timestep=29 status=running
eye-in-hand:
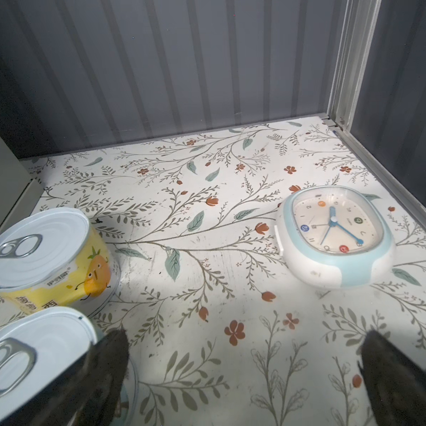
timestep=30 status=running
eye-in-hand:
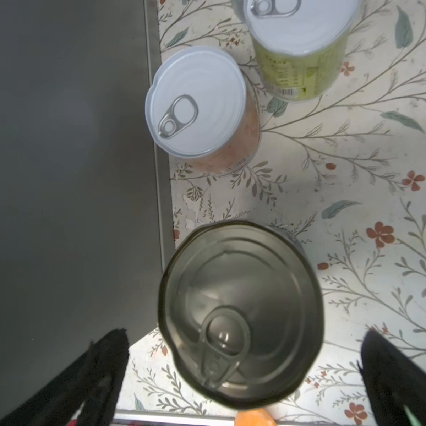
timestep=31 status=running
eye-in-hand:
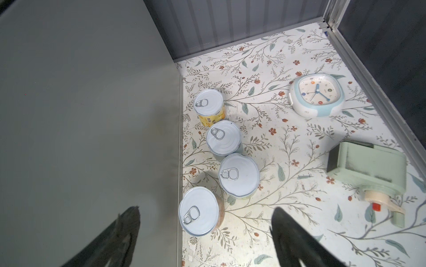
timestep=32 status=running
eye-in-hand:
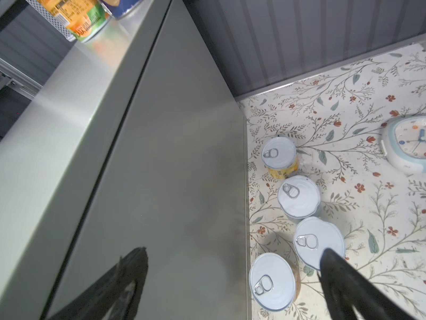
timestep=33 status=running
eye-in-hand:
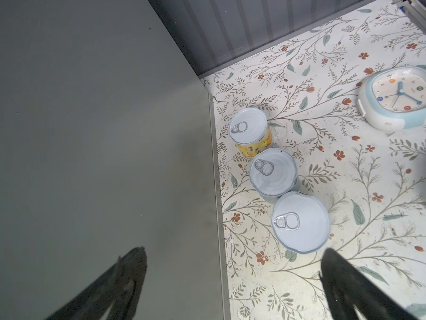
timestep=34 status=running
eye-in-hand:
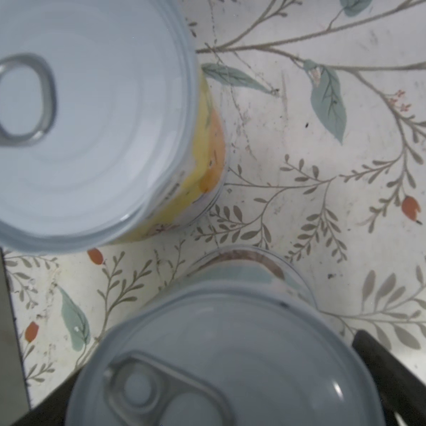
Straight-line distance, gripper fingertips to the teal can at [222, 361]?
1.7 in

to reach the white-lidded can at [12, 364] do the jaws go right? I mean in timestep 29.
no

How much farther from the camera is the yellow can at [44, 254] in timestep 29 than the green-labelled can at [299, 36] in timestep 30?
1.0 in

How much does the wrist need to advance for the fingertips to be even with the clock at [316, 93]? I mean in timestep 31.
10.6 in

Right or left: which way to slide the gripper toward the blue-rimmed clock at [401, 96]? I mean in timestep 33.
right

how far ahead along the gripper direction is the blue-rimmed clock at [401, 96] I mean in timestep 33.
8.9 in

